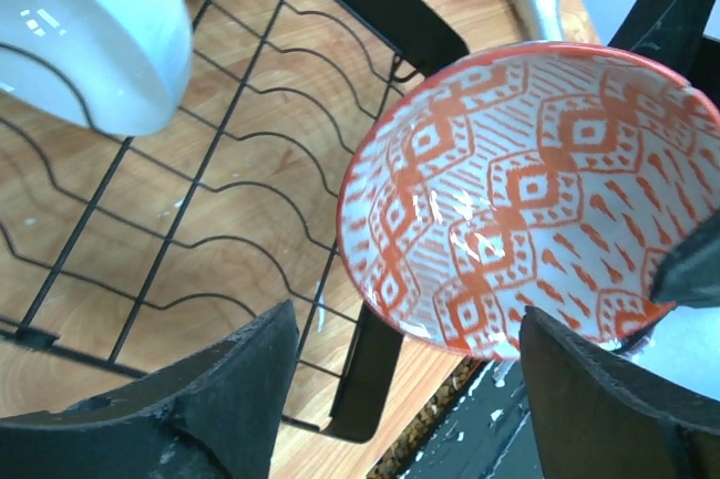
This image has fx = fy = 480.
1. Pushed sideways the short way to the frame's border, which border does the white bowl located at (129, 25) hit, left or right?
left
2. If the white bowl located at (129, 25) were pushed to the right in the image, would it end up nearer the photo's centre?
yes
